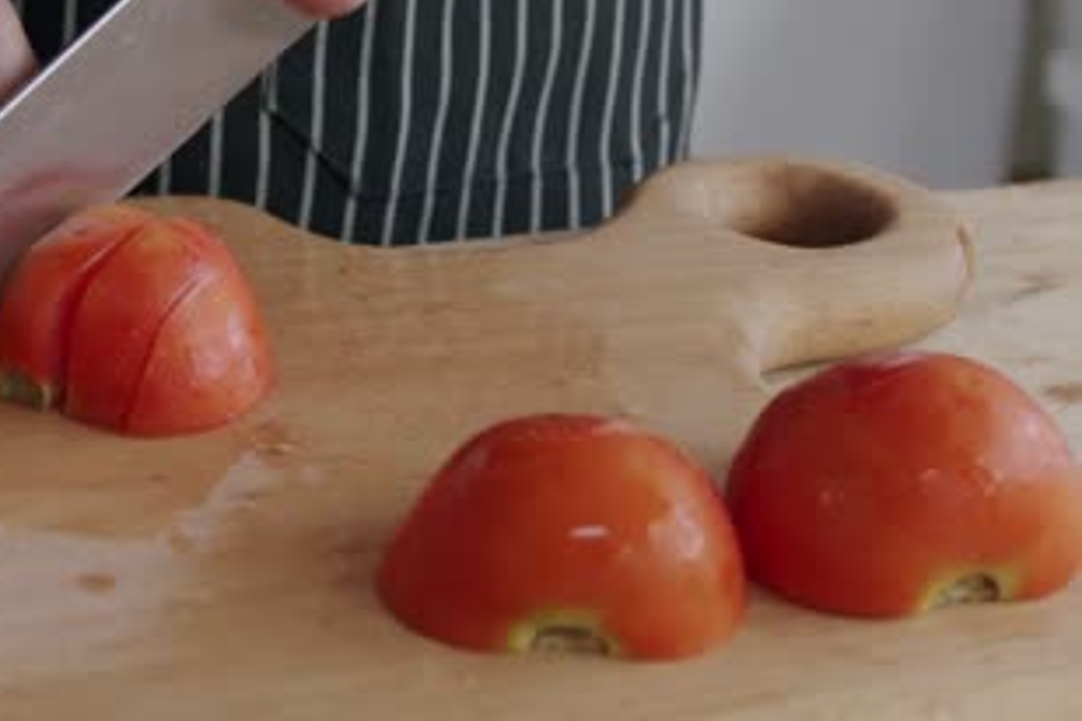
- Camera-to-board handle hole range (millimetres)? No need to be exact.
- 1043 millimeters
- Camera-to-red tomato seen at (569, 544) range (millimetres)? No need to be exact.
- 845 millimeters
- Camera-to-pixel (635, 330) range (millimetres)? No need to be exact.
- 970 millimeters
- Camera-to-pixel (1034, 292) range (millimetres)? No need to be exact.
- 1009 millimeters
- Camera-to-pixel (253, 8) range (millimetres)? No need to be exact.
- 918 millimeters
